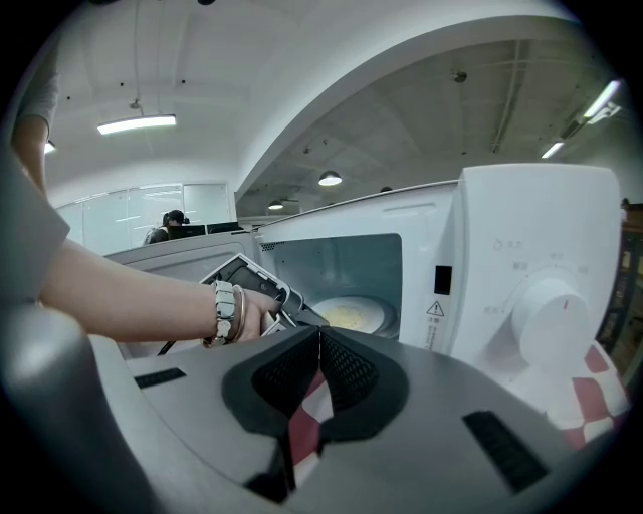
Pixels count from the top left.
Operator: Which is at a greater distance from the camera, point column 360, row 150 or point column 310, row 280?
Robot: point column 360, row 150
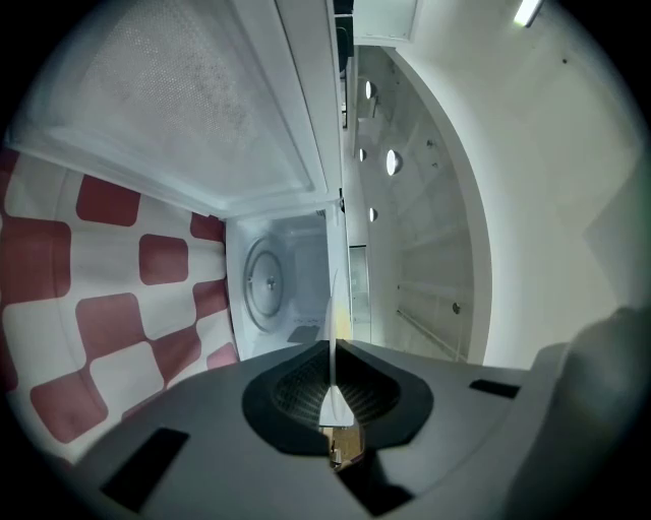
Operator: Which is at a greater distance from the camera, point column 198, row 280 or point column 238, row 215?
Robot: point column 238, row 215
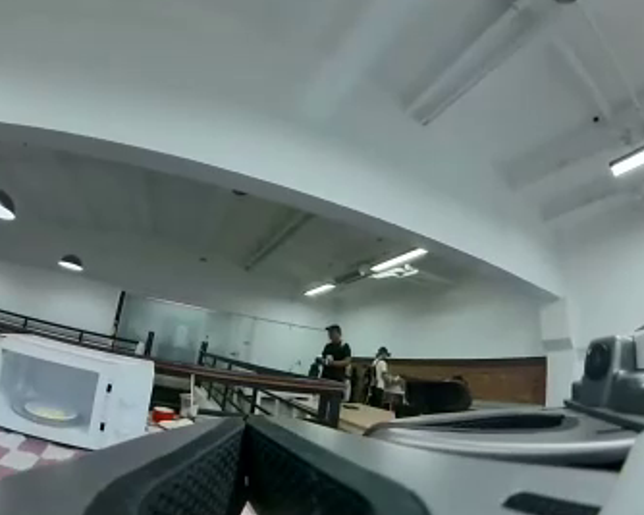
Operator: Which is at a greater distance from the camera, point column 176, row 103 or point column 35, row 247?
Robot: point column 35, row 247
